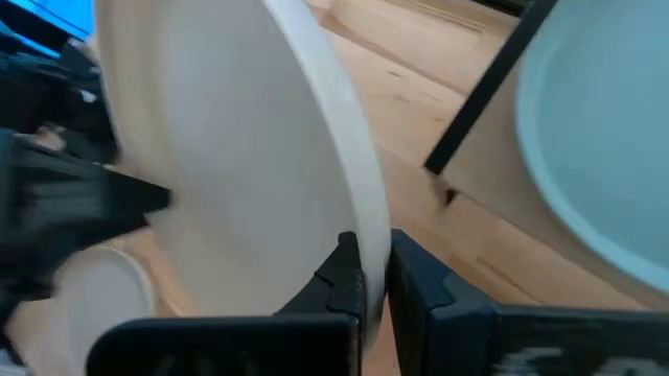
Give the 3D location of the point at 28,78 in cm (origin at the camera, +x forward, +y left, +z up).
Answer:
(37.8, 35.1, 12.5)

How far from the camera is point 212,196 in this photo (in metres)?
0.181

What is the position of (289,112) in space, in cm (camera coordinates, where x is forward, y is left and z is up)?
(11.4, 1.7, 2.6)

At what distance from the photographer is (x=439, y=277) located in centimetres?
7.3

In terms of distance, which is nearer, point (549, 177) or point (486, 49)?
point (549, 177)

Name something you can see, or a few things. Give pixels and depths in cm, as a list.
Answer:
- black shelf post (481, 94): 16.9 cm
- pale teal plate (606, 136): 17.6 cm

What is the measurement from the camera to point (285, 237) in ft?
0.475

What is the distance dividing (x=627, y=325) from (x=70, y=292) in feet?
2.107

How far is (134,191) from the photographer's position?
18.8 cm

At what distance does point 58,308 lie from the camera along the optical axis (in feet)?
1.630

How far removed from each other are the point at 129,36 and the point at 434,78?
11.36 inches

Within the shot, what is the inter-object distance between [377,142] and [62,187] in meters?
0.279

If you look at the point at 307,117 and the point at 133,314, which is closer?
the point at 307,117

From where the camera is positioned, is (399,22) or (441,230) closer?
(441,230)

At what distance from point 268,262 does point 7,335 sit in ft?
2.074

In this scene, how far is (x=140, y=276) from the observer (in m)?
0.453

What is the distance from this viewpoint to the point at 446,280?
0.072 metres

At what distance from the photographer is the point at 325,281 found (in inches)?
2.78
